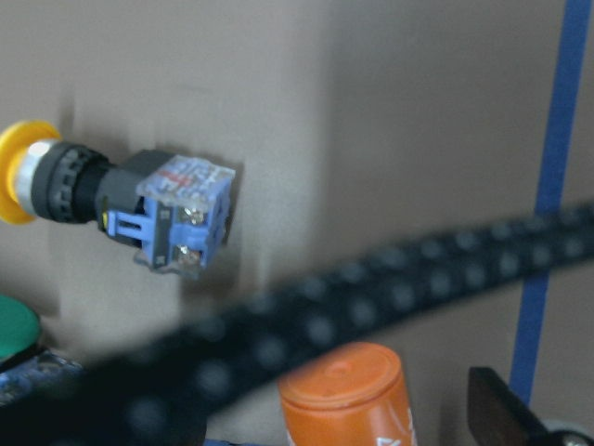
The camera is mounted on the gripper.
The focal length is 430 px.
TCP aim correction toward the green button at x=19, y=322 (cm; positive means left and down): (13, -1)
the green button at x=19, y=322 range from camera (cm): 18
